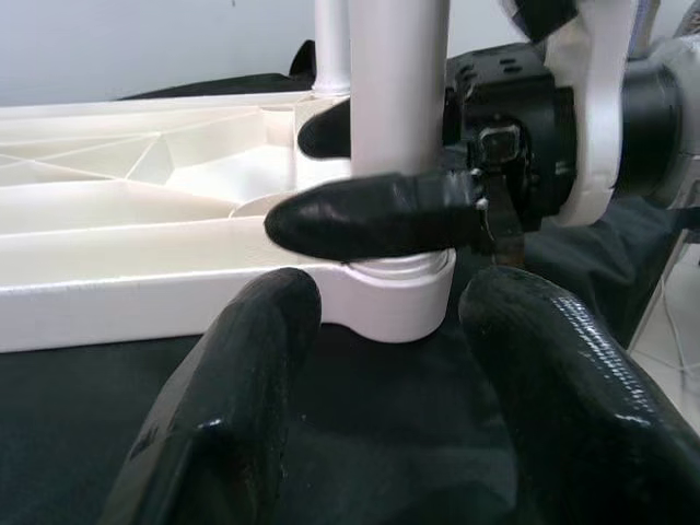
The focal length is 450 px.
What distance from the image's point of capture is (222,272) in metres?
0.173

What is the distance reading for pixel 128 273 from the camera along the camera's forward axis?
173 millimetres

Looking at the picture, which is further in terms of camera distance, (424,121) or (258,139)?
(258,139)

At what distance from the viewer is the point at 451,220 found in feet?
0.422

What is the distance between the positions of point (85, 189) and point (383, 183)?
0.457 ft

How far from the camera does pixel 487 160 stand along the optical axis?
0.136 metres

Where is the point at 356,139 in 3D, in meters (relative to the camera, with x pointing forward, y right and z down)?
(0.147, 0.000, -0.041)

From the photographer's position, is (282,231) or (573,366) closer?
(573,366)

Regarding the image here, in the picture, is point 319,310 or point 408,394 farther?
point 408,394

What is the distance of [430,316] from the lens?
7.25 inches

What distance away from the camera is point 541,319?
0.071m

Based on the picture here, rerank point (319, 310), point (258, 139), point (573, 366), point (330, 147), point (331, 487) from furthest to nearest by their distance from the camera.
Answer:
point (258, 139)
point (330, 147)
point (331, 487)
point (319, 310)
point (573, 366)

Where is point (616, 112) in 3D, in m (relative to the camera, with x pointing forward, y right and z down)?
(0.125, 0.073, -0.043)

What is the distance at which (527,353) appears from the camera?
2.82 inches

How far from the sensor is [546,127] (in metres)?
0.131

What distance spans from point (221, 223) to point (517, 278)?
11.0 centimetres

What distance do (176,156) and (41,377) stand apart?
164 mm

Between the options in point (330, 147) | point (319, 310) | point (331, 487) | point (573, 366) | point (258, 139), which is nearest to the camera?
point (573, 366)

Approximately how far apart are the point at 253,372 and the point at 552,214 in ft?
0.405

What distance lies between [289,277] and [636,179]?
11.7 centimetres

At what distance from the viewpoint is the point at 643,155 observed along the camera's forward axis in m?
0.137

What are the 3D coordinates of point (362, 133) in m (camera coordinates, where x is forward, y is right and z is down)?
(0.143, 0.002, -0.042)

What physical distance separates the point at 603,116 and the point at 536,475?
0.102m
